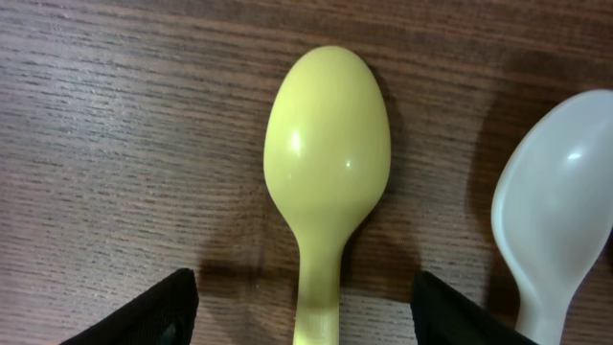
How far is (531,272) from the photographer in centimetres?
8.5

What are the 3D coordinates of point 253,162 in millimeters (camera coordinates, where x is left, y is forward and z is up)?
(15, 92, 3)

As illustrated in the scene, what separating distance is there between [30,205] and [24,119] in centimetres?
2.7

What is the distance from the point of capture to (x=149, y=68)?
3.49 inches

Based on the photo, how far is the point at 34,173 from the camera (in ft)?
0.313

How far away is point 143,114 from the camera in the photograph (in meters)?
0.091

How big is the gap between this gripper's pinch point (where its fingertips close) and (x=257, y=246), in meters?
0.018

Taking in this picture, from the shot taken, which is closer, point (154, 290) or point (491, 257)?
point (154, 290)

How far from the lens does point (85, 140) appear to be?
93mm

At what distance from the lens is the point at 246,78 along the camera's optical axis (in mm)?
88

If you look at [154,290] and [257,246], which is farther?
[257,246]

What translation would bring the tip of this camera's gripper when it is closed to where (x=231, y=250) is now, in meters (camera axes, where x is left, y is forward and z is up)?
(0.023, 0.003, 0.010)

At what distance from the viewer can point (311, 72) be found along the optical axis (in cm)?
8.0

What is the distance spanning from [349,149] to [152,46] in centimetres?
6.2

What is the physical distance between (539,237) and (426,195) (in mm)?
31

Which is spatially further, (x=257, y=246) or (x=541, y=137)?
(x=257, y=246)

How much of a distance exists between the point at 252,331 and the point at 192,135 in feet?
0.217

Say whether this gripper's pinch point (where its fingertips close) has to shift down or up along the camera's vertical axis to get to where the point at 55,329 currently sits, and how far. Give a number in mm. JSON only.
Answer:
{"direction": "down", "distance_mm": 19}

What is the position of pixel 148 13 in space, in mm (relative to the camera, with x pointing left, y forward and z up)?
(43, 86, 44)

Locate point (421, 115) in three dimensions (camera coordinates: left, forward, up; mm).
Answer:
(-34, 88, 16)

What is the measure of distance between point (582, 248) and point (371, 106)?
0.071 m

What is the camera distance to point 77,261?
100 mm

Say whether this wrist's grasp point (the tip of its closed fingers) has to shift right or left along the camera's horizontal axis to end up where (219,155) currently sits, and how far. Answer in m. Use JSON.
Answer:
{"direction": "left", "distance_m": 0.025}

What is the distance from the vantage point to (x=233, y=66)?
0.088 metres
